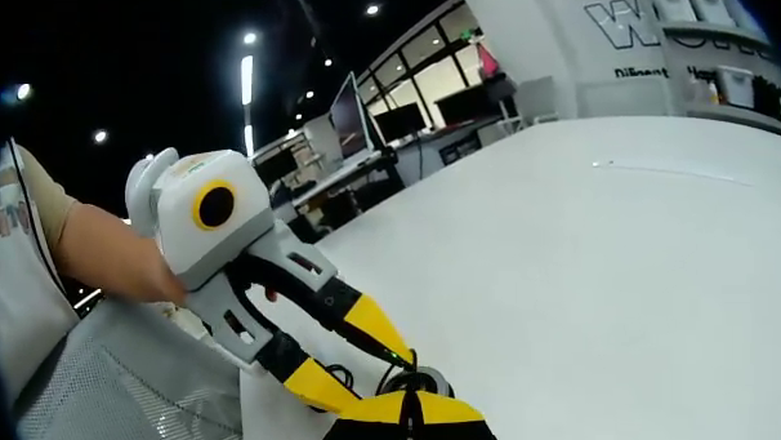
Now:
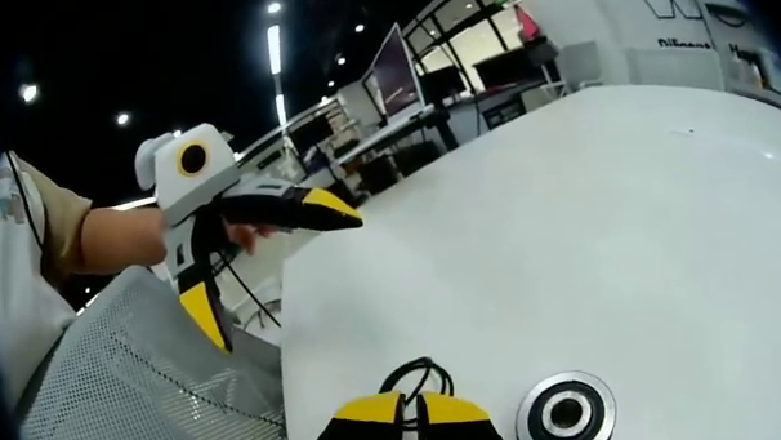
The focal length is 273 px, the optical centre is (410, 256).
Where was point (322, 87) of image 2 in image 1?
[289, 120]
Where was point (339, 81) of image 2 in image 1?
[306, 115]
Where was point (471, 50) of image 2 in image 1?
[433, 87]
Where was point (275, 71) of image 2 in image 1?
[245, 101]
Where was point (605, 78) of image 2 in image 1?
[559, 112]
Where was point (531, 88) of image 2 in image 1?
[488, 124]
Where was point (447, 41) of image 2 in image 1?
[412, 78]
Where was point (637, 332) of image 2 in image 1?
[494, 341]
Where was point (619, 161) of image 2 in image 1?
[528, 201]
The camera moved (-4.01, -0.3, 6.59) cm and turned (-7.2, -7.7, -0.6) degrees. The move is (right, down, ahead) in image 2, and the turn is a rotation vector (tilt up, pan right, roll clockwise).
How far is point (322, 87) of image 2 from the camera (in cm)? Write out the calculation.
In image 1: (289, 120)
Lens distortion: too large to triangulate
Estimated depth ≈ 386.8 cm
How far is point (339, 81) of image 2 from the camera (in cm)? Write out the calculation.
In image 1: (306, 115)
Lens distortion: too large to triangulate
Estimated depth ≈ 400.2 cm
